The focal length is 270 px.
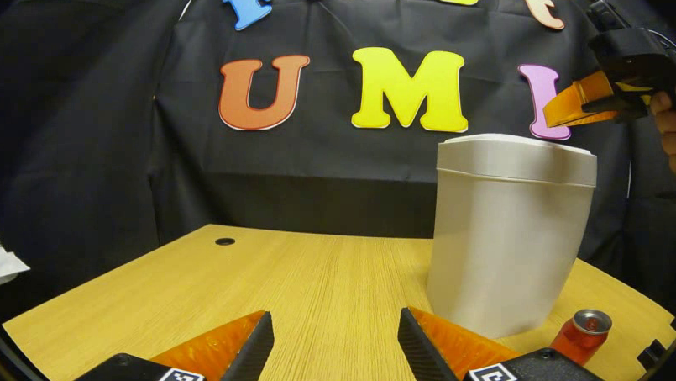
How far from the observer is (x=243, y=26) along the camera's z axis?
0.76m

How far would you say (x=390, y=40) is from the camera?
2.308 ft

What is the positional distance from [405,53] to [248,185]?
65.7 cm

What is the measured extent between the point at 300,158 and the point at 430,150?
14.66 inches

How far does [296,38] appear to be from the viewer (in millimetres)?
739

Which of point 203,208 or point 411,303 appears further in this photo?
point 203,208

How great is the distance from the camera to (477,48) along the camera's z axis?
66.9 centimetres

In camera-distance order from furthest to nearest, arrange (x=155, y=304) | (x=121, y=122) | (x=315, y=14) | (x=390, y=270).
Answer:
(x=315, y=14), (x=121, y=122), (x=390, y=270), (x=155, y=304)

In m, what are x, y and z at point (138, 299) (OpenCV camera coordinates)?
(-0.311, 0.188, 0.298)

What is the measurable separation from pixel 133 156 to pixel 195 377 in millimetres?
886

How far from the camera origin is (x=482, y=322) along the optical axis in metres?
0.26

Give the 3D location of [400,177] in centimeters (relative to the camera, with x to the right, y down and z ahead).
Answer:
(17.4, -4.1, 73.7)

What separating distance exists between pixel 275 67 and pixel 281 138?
0.878ft

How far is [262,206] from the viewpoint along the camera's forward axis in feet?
2.50

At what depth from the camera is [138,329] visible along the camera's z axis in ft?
0.76

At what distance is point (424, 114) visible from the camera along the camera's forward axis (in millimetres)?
716

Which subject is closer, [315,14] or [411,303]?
[411,303]

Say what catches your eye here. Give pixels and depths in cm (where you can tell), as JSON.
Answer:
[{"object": "desktop", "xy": [306, 273], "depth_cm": 46.7}, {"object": "pop can", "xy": [582, 334]}, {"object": "garbage bin", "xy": [508, 231], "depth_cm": 24.0}]
